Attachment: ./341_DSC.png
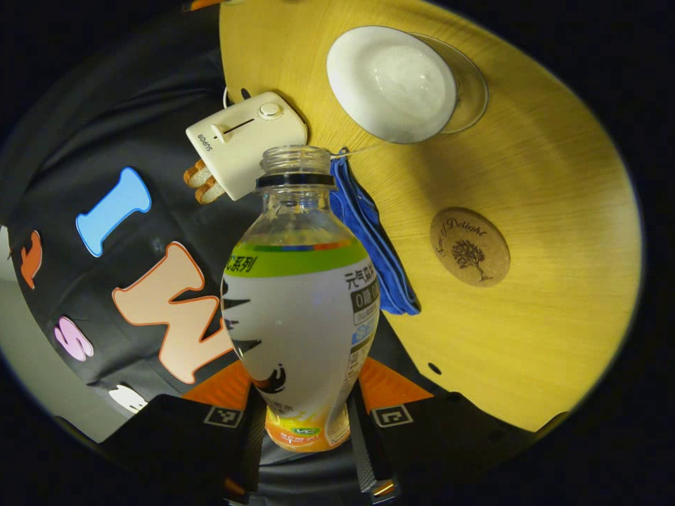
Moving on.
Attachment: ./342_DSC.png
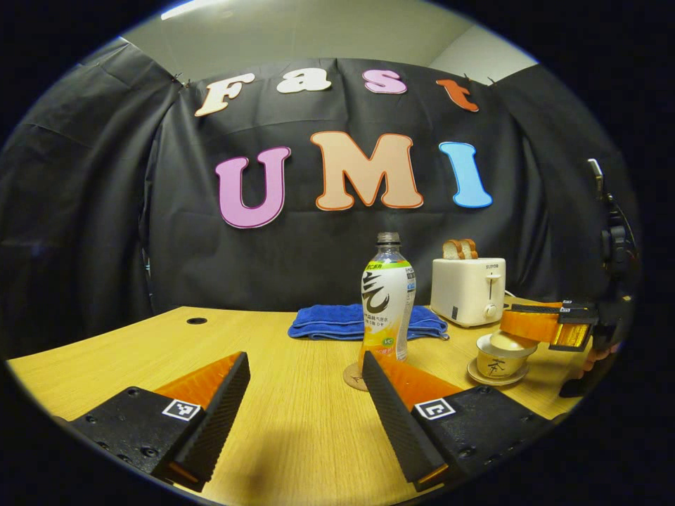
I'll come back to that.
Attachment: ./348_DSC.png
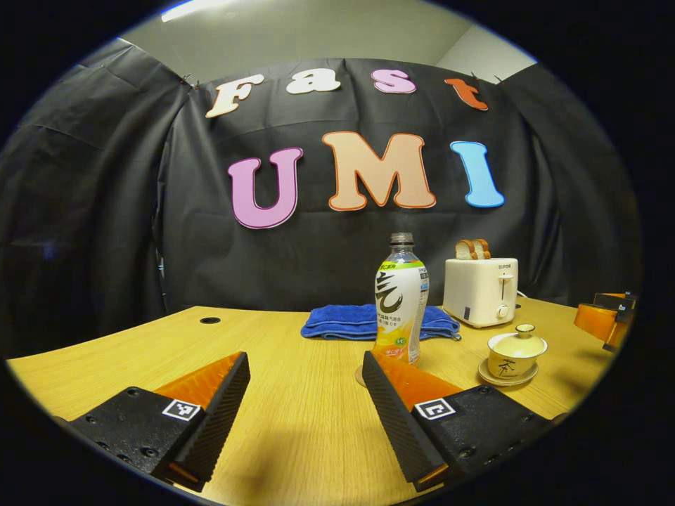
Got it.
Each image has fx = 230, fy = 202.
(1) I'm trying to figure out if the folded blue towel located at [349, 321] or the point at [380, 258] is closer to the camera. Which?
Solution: folded blue towel located at [349, 321]
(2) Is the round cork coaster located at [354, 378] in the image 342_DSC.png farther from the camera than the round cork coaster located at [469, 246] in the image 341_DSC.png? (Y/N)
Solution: Y
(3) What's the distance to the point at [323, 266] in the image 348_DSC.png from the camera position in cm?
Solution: 73.7
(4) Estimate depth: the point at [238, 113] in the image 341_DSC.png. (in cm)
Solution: 24.9
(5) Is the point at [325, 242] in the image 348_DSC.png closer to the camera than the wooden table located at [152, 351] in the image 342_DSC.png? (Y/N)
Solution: N
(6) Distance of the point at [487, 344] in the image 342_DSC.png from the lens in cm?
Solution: 22.4
